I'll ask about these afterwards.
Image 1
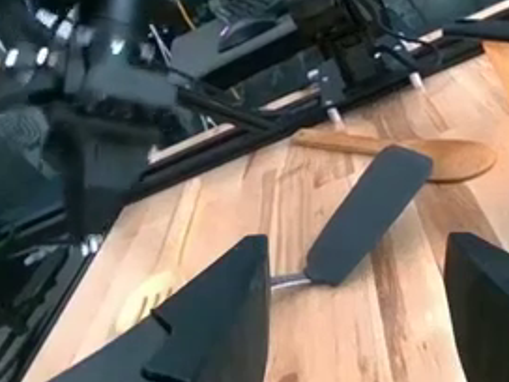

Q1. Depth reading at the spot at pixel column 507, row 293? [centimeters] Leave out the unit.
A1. 7.8

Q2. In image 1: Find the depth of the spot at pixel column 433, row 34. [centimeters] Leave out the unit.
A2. 78.9

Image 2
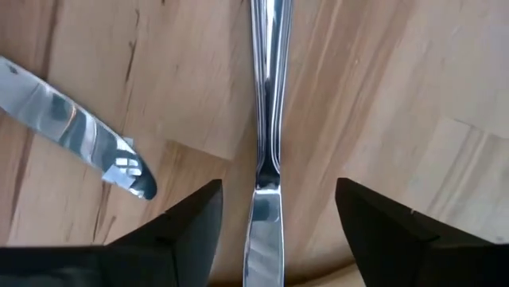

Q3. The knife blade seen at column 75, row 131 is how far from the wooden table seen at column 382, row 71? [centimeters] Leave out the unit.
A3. 14.3

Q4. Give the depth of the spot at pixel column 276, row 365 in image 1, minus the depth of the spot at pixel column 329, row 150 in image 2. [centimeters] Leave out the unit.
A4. 27.2

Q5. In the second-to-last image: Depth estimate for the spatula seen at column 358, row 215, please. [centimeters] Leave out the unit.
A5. 46.1

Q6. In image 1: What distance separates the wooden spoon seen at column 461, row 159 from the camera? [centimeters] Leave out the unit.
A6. 50.8

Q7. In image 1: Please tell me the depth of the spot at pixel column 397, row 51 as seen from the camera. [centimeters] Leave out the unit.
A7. 74.4

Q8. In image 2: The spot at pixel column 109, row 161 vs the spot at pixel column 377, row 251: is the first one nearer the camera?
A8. No.

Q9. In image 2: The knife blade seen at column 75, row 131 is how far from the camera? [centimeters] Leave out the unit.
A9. 11.4

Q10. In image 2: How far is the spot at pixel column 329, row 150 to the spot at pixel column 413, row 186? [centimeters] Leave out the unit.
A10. 4.9

